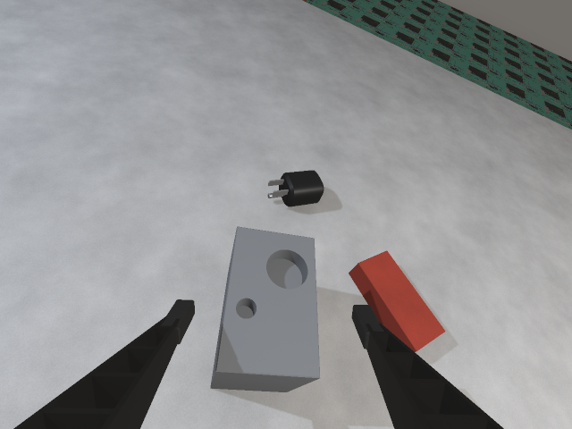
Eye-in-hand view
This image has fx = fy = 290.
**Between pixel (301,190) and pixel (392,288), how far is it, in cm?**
11.3 cm

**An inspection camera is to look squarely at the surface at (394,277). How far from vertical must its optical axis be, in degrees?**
0 deg

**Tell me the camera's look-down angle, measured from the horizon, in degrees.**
51 deg

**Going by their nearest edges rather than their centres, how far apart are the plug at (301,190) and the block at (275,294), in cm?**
7.2 cm

